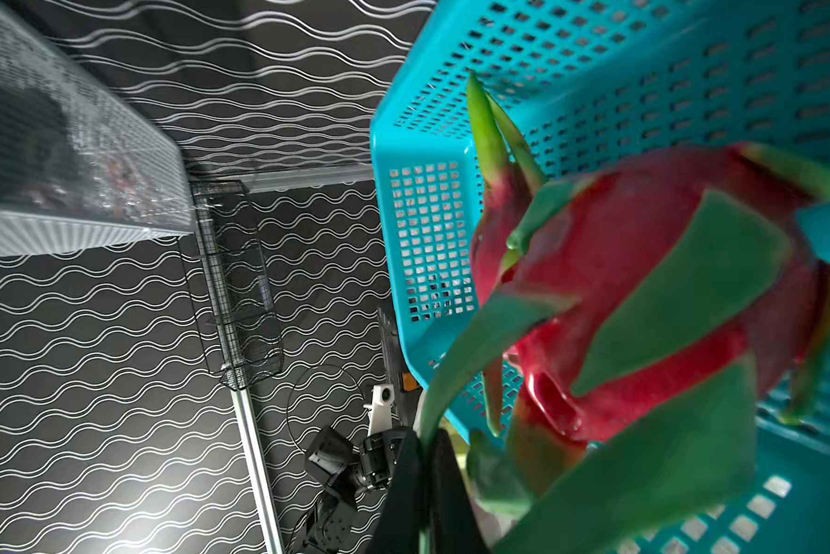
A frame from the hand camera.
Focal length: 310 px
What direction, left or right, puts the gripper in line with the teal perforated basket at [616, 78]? right
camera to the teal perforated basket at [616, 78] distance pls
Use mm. approx. 186 mm
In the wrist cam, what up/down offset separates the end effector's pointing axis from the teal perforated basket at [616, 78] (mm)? up: 102 mm
